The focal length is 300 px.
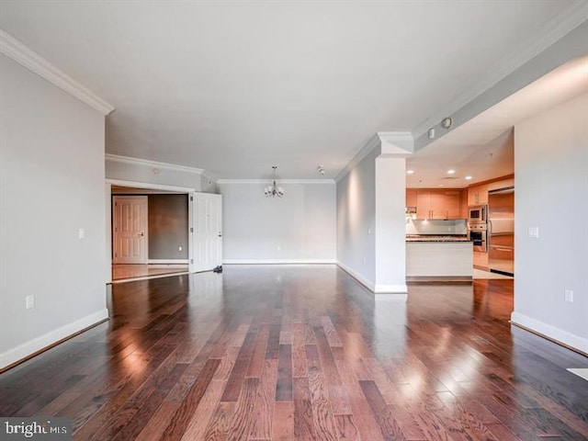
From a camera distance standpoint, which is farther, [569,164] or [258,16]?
[569,164]

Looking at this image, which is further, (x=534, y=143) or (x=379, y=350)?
(x=534, y=143)

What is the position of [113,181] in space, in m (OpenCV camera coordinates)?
(-3.67, -0.79, 6.04)

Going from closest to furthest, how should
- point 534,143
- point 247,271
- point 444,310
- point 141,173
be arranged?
point 534,143 → point 444,310 → point 141,173 → point 247,271

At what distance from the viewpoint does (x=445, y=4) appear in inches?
80.7

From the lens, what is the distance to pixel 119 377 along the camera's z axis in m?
2.29

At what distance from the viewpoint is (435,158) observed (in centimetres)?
530

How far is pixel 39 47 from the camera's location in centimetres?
256

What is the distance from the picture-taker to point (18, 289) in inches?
102

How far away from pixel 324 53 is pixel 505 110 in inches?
80.7

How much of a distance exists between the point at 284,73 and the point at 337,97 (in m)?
0.83

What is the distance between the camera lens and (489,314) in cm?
397

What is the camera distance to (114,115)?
161 inches

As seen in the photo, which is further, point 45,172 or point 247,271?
point 247,271

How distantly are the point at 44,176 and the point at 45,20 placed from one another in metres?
1.38

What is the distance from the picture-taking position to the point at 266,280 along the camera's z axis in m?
6.47

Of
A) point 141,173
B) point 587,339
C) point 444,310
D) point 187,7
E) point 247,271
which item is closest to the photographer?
point 187,7

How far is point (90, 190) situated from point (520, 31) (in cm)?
454

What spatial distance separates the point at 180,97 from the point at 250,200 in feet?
19.6

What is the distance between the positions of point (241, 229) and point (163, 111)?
5.81 m

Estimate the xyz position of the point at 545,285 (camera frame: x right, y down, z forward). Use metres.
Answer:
(2.69, 0.69, 3.18)

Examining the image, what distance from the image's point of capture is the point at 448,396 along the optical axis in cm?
203

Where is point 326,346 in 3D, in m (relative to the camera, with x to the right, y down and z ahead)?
(0.31, 1.22, 2.86)
